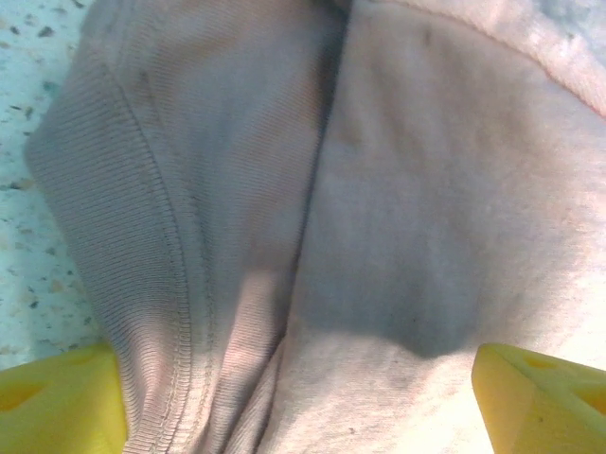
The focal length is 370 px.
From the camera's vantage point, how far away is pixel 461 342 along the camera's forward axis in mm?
108

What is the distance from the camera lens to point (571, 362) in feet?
0.25

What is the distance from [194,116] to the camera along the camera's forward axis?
0.278ft

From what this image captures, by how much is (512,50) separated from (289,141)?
2.63 inches

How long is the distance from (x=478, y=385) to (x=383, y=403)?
0.03 m

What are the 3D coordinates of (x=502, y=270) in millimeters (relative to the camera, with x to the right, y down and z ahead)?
(60, 13, 110)

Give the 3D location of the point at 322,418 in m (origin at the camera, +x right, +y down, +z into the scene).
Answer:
(0.006, 0.055, 0.104)

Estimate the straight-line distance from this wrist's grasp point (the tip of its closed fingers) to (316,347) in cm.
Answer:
0.9

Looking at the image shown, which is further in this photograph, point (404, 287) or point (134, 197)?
point (404, 287)

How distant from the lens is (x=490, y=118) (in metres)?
0.10

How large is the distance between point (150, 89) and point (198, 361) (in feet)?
0.21

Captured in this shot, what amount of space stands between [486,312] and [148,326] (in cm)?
9.4

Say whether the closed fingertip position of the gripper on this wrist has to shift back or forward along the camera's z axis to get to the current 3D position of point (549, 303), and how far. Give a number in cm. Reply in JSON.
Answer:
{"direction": "forward", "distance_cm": 2.0}

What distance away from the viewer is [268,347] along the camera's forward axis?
101 mm

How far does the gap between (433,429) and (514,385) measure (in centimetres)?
5.0

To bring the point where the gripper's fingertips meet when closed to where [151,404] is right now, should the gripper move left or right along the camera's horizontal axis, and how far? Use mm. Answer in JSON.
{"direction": "left", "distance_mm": 38}

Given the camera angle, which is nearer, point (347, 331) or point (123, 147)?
point (123, 147)

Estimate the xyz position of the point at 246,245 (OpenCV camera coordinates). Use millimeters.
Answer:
(-14, 5, 93)

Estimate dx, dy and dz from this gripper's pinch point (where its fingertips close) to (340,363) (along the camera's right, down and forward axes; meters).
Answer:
(0.009, 0.004, 0.010)

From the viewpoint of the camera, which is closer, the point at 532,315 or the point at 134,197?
the point at 134,197

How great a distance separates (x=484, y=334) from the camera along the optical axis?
110 millimetres

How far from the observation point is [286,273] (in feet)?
0.32

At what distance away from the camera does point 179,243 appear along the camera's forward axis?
8.6cm

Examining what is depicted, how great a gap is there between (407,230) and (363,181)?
20mm

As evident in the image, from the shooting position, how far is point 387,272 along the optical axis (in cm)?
10.4
